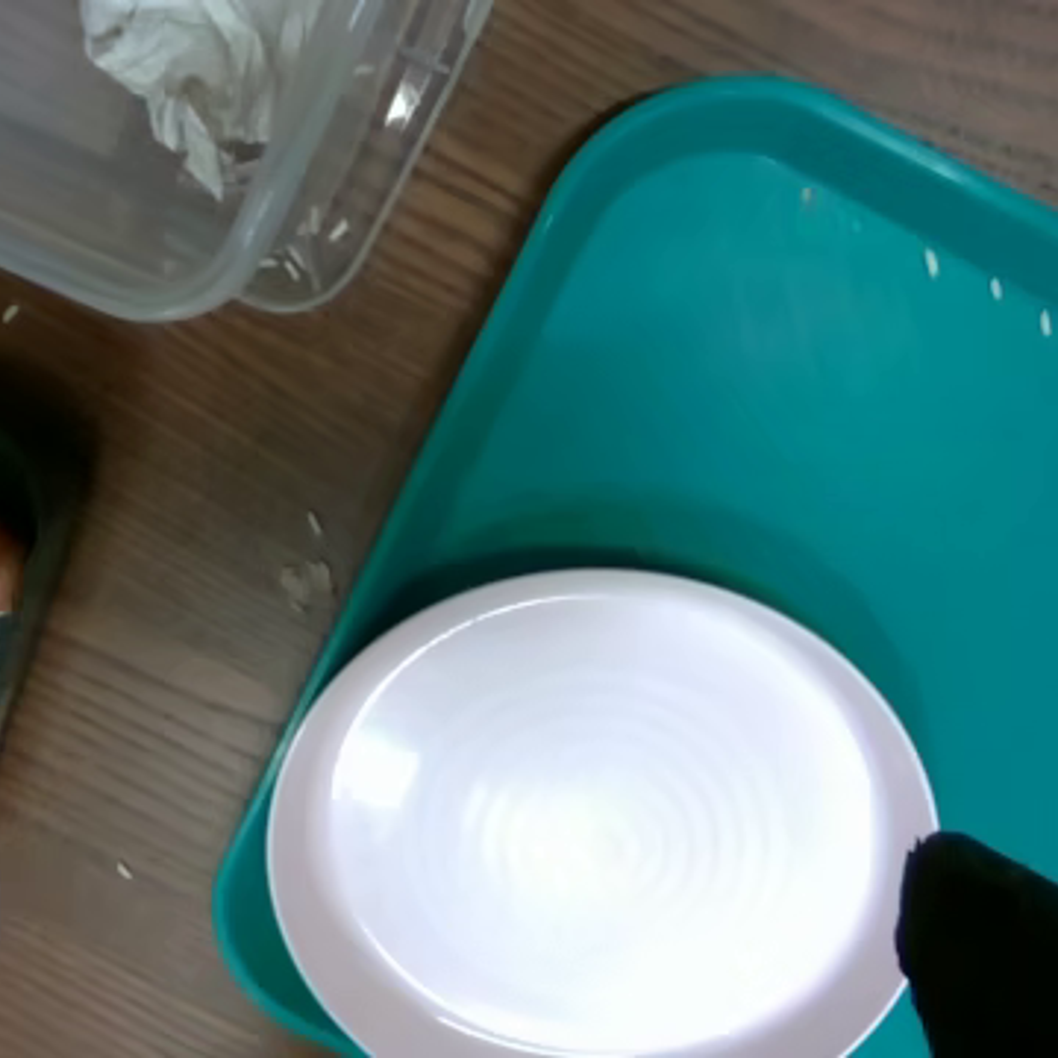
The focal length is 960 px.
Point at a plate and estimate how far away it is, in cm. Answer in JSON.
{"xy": [606, 809], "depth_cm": 28.6}
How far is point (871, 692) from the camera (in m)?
0.257
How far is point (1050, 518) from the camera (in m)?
0.252
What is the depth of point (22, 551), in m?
0.251
